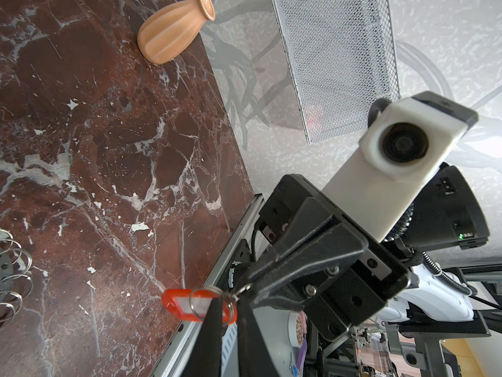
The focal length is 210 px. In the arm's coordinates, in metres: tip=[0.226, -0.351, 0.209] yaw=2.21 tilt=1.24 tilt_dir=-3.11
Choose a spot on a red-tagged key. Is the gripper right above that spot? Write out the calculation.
Red-tagged key: pixel (174, 297)
Where the gripper would land: (183, 308)
Gap right in the image: about 0.001 m
Gap up in the image: about 0.004 m
Image right, in the arm's axes = (cos(yaw), sin(yaw)) = (cos(2.21), sin(2.21)) = (-0.597, 0.803)
Image up, in the arm's axes = (-sin(yaw), cos(yaw)) = (-0.803, -0.597)
Move = gap right * image right + gap up * image up = 0.001 * (-0.597, 0.803) + 0.004 * (-0.803, -0.597) = (-0.004, -0.002) m
Goal = tip + move = (0.226, -0.351) + (-0.004, -0.002) = (0.222, -0.353) m
Distance to move = sqrt((-0.004)^2 + (-0.002)^2) = 0.004 m
Lined up (within 0.02 m)? 0.004 < 0.02, so yes
